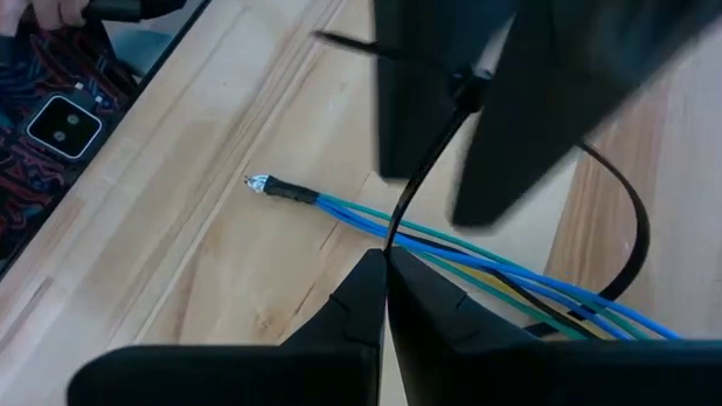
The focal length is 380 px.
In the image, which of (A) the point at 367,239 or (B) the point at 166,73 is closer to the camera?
(A) the point at 367,239

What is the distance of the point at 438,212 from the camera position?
7.09 inches

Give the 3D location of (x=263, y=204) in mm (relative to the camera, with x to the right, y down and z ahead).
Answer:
(-61, 1, 236)

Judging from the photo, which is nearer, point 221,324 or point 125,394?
point 125,394

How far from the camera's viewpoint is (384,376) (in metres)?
0.156

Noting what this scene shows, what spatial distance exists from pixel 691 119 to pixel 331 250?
164mm

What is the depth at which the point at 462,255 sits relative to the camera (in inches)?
6.54

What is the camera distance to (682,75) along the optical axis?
0.520 ft

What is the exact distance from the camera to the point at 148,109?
0.357 meters

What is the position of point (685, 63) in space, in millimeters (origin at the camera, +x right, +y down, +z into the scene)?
(138, -59, 160)

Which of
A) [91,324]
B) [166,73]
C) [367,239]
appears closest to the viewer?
[367,239]

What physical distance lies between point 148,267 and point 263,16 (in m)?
0.236

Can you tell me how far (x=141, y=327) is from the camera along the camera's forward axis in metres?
0.238

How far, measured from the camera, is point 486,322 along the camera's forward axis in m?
0.063

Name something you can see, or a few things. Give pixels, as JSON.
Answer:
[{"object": "black ziptie", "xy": [424, 169]}]

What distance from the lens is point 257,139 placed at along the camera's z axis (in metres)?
0.268

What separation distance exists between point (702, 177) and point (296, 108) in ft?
0.717

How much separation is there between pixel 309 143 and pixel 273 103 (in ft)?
0.191
